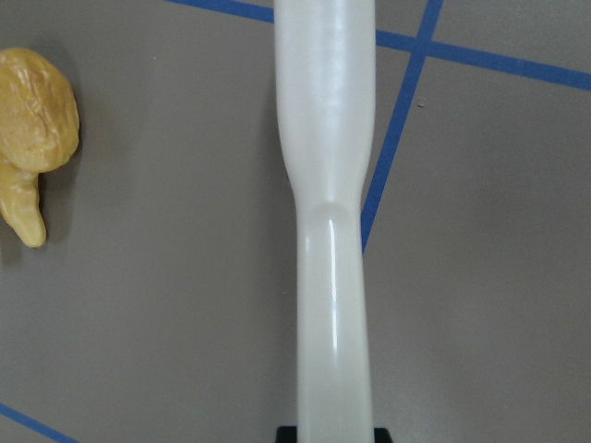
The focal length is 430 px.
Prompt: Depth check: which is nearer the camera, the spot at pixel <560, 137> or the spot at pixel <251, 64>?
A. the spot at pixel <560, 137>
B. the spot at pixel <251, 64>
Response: A

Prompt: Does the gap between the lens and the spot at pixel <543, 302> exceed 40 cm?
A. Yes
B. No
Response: B

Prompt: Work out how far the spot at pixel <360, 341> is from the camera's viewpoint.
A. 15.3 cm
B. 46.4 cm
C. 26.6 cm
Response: A

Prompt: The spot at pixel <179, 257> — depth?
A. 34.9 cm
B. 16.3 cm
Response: A

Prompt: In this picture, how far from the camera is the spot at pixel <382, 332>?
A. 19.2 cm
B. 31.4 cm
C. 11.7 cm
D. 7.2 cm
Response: B

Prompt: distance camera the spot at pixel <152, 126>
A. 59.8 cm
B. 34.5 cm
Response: B

